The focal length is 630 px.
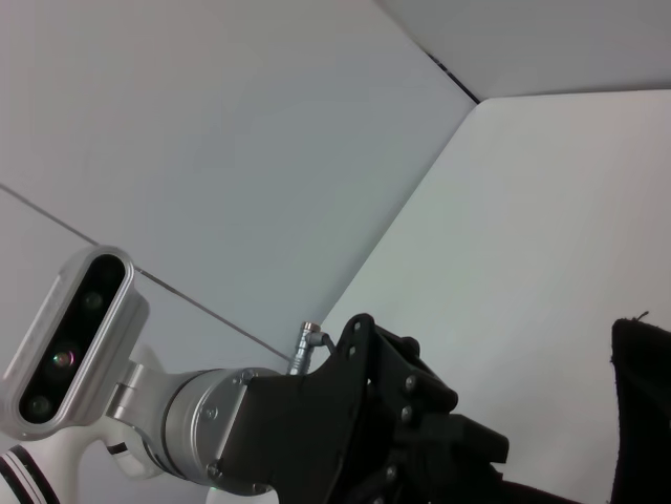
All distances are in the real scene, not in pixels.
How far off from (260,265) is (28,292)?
24.8cm

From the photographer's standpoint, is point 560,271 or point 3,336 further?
point 3,336

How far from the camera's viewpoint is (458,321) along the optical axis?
0.576 meters

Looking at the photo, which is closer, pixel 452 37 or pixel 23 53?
pixel 23 53

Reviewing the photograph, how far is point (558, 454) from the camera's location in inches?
16.46

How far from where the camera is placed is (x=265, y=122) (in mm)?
726

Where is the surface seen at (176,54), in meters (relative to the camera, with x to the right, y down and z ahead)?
(-0.175, -0.210, 0.674)

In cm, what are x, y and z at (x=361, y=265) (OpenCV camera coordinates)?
(2.4, 1.5, 81.0)

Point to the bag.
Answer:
(645, 399)

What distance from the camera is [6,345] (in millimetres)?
674

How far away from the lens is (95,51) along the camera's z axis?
0.645 meters

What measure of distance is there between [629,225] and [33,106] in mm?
557

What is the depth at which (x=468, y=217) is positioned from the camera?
66.3 cm

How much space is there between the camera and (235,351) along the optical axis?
77.1 centimetres

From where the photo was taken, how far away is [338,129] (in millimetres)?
760

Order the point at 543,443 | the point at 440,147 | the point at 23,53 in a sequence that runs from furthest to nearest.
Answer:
the point at 440,147 > the point at 23,53 > the point at 543,443

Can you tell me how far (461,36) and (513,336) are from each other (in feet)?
1.174

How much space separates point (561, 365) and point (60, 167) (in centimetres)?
51.5
